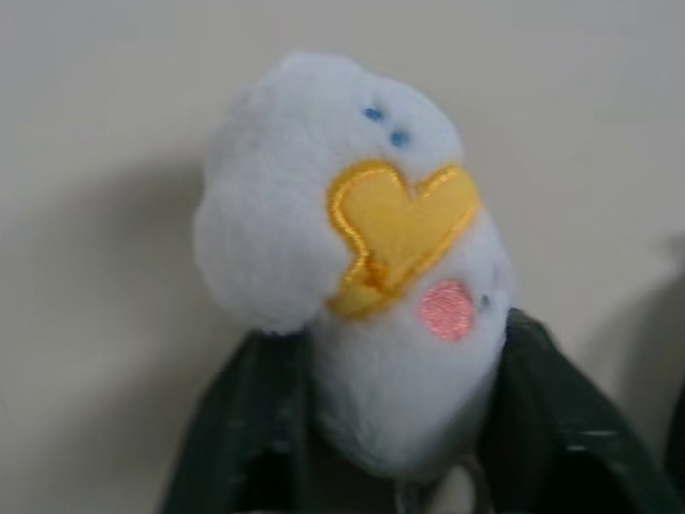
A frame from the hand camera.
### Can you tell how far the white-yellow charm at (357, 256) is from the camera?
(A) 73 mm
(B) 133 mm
A

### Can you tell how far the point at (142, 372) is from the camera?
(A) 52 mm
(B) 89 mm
B

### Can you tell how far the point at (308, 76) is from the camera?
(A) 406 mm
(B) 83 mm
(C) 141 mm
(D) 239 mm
B

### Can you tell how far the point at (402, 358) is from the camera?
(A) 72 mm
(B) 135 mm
A

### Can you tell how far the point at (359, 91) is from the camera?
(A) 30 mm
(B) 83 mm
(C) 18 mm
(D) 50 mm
B

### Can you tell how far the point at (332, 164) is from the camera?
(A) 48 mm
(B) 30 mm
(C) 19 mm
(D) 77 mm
D

